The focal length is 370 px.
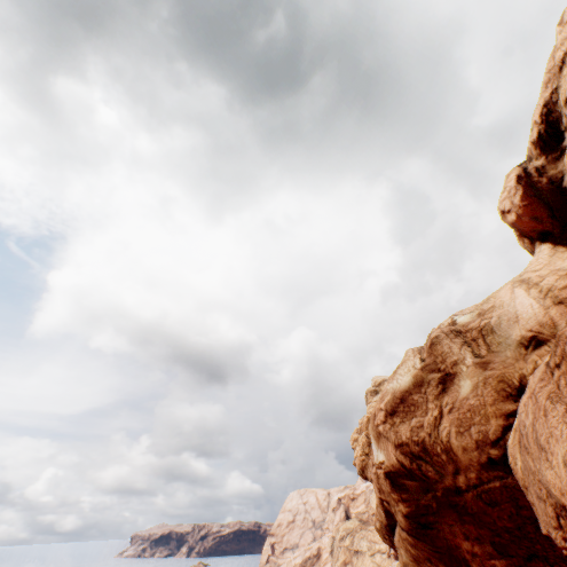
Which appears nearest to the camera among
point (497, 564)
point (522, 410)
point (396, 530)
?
point (522, 410)

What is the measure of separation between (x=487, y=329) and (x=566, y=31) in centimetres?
1298

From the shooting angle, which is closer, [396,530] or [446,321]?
[446,321]

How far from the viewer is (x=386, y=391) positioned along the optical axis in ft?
64.9

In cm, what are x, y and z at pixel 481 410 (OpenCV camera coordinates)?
(899, 581, 1550)

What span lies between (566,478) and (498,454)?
234 inches

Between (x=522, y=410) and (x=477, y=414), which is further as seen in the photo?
(x=477, y=414)

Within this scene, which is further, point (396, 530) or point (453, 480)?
point (396, 530)

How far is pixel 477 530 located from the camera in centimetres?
1593

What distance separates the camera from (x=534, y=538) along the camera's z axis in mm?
14508

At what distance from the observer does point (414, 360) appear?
19260 millimetres

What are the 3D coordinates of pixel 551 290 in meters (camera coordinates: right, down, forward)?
(11.14, 0.35, 14.44)

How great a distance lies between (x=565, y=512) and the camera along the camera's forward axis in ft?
32.6

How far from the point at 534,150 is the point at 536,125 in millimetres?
1163

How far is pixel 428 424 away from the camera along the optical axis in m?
17.4

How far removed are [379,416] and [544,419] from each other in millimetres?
9886

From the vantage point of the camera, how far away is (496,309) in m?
16.5

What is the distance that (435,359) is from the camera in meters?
18.0

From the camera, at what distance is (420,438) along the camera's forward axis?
17353mm

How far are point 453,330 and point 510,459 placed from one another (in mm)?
6424

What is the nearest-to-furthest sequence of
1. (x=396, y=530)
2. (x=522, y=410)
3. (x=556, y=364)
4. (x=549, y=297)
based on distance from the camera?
1. (x=556, y=364)
2. (x=522, y=410)
3. (x=549, y=297)
4. (x=396, y=530)

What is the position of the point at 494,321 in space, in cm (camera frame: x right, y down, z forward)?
(1000, 187, 1652)

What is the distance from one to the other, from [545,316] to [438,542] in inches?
490
